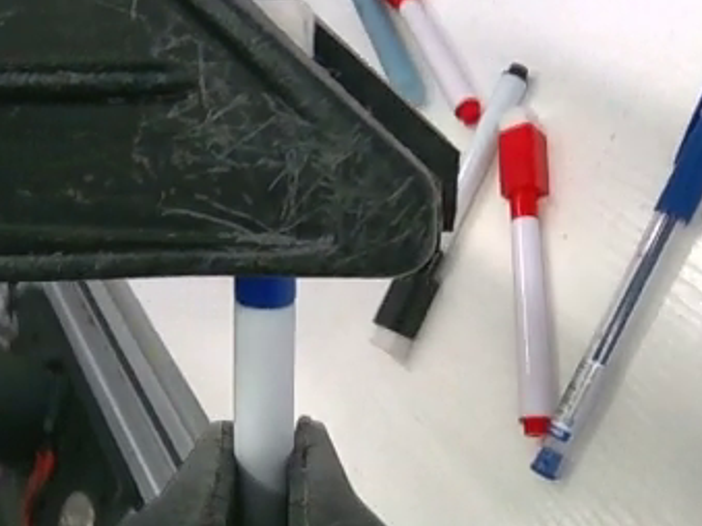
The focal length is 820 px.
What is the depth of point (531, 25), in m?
0.293
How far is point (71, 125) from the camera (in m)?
0.101
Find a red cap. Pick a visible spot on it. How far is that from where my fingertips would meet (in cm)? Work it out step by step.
Where the fingertips would meet: pixel (268, 443), depth ≈ 14.9 cm
Red cap: pixel (522, 150), depth ≈ 26.8 cm
Ahead = object depth − fingertip depth = 26.8 − 14.9 = 11.9 cm
Right of the fingertips ≈ 7.9 cm
Down from the fingertips ≈ -8.1 cm
Straight-line distance = √(ahead² + right² + down²) = √(11.9² + 7.9² + (-8.1)²) = 16.4 cm
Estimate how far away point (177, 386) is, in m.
0.390
